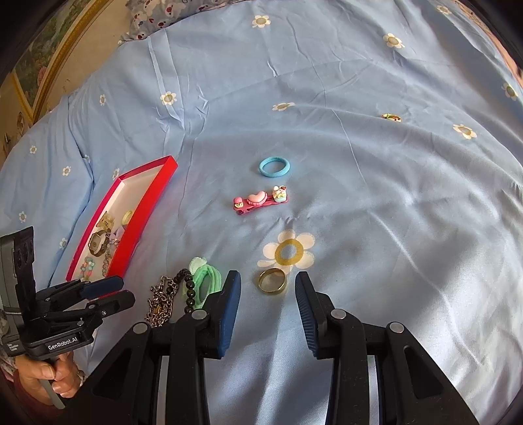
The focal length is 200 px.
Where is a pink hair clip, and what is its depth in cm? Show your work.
Location: (251, 202)
Edge pixels: (233, 207), (286, 192)
Size in the image = √((286 - 233)² + (207 - 192)²) = 55 px
True size ≈ 5.8 cm
Distance = focal length × true size / size in the image = 200 × 5.8 / 55 = 21.1 cm
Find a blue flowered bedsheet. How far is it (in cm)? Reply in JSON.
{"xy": [402, 220], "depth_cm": 14.2}
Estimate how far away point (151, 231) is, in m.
0.264
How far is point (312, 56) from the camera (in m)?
0.326
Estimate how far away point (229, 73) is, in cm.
39.1
